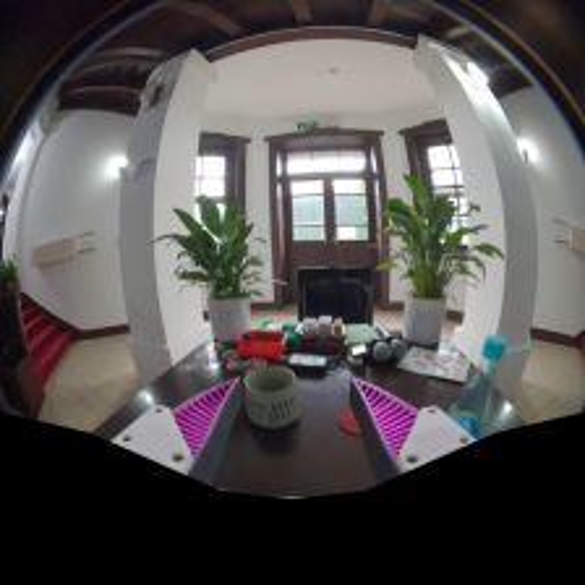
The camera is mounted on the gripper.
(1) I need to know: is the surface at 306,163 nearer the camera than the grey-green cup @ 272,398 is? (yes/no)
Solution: no
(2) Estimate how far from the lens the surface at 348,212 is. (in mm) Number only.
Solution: 4707
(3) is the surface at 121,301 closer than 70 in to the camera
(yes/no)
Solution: no
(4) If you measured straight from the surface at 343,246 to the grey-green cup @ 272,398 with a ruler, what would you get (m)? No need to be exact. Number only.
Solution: 4.79
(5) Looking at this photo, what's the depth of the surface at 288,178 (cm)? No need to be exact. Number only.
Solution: 479
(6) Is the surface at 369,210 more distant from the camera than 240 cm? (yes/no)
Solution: yes
